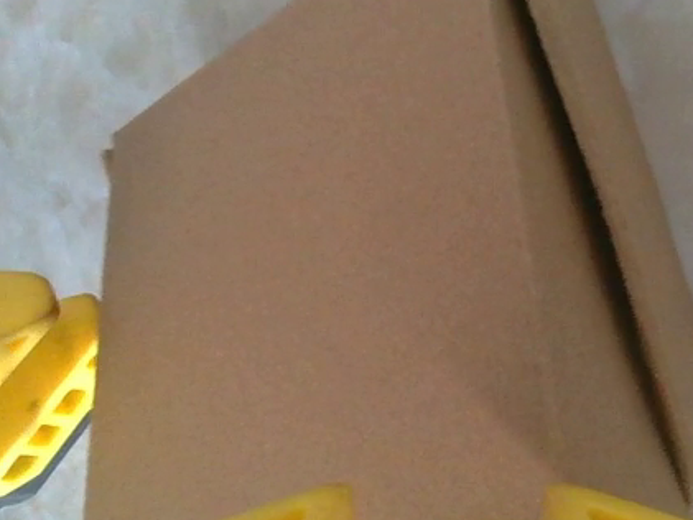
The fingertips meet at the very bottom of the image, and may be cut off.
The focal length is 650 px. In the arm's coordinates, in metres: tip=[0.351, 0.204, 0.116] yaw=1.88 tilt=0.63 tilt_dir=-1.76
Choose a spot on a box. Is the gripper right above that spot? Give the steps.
Box: pixel (362, 232)
Spot straight below the gripper: (494, 478)
Gap right in the picture: about -0.039 m
Gap up in the picture: about 0.037 m
Picture right, in the arm's axes = (cos(yaw), sin(yaw)) = (cos(1.88), sin(1.88)) = (-0.304, 0.953)
Picture up, in the arm's axes = (-sin(yaw), cos(yaw)) = (-0.953, -0.304)
Move = gap right * picture right + gap up * picture up = -0.039 * (-0.304, 0.953) + 0.037 * (-0.953, -0.304) = (-0.023, -0.048) m
Target = tip + move = (0.351, 0.204) + (-0.023, -0.048) = (0.328, 0.156) m
Length of the move = sqrt((-0.023)^2 + (-0.048)^2) = 0.053 m
Lined up (within 0.02 m)? 0.053 >= 0.02, so no
